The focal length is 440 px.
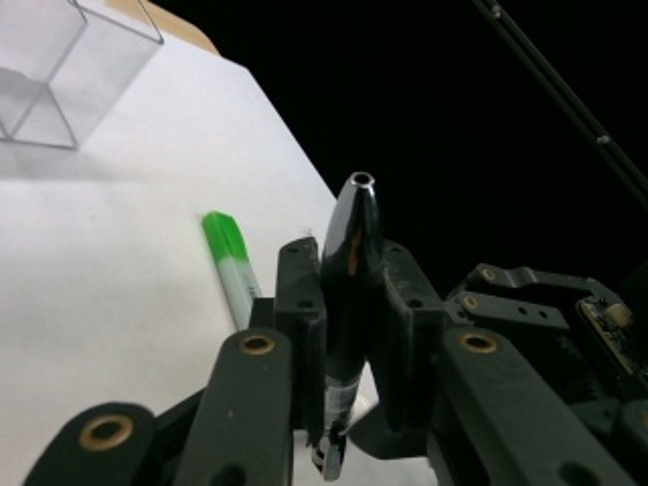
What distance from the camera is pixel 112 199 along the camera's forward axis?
0.829ft

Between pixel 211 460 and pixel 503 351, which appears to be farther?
pixel 503 351

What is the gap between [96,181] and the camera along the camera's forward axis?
0.823 feet

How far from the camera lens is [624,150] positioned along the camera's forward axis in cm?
95.0

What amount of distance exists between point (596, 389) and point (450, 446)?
0.381 ft

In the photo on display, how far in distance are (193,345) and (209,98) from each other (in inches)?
11.73

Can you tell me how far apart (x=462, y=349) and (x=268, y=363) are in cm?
3.1

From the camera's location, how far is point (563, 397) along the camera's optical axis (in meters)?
0.17

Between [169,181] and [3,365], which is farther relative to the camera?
[169,181]

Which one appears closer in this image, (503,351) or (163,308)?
(503,351)

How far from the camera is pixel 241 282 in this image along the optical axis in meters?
0.28

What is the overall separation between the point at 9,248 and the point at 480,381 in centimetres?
20.3

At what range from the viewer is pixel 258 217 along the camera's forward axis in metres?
0.38

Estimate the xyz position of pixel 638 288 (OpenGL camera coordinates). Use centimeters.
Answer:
(11.8, -1.7, -17.0)

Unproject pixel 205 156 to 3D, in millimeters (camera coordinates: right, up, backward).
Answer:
(-101, 73, -370)

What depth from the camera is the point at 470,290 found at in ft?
0.54

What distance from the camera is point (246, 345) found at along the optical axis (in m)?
0.07
